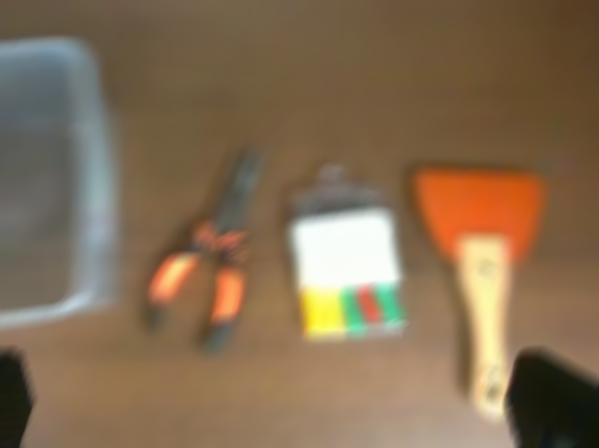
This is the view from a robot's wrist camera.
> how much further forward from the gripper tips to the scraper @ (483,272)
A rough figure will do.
247 mm
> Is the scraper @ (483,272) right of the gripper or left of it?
right
